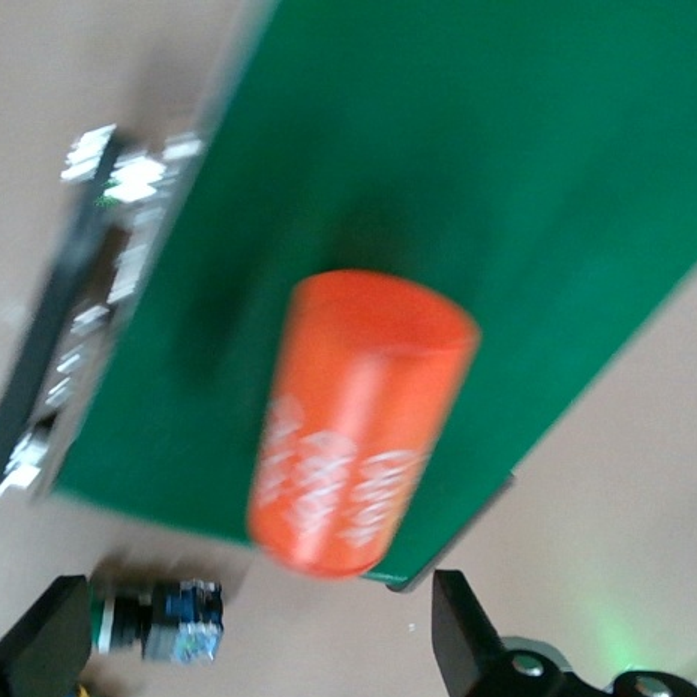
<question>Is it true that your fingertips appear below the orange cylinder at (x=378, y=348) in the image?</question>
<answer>Yes.</answer>
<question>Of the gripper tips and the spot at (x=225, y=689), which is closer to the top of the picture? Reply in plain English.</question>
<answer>The gripper tips are closer to the top edge than the spot at (x=225, y=689).</answer>
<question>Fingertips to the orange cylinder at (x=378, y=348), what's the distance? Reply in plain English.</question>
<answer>About 77 millimeters straight-line.</answer>
